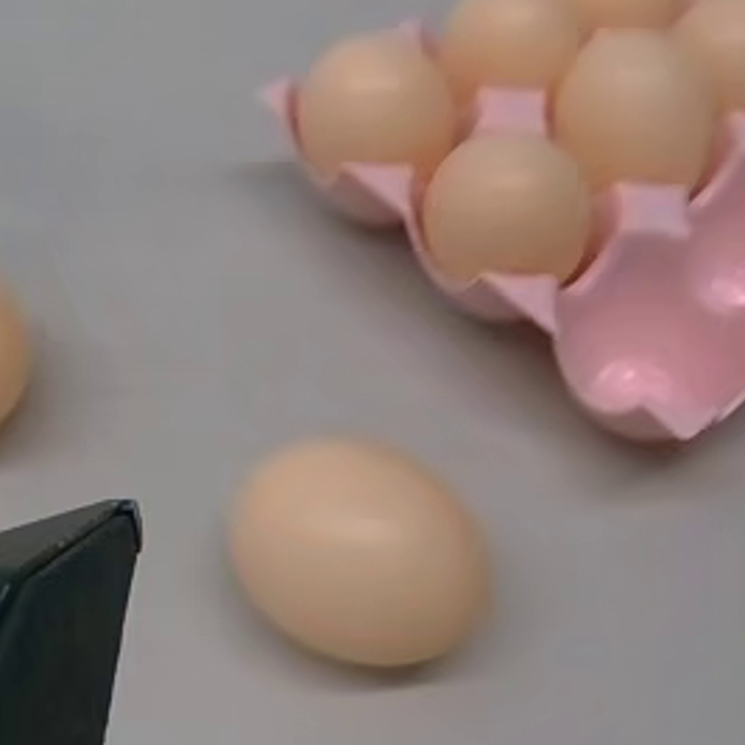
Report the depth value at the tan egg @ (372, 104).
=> From where the picture was taken, the tan egg @ (372, 104) is about 24.6cm away.
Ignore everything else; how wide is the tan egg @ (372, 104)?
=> The true width of the tan egg @ (372, 104) is 3.6cm.
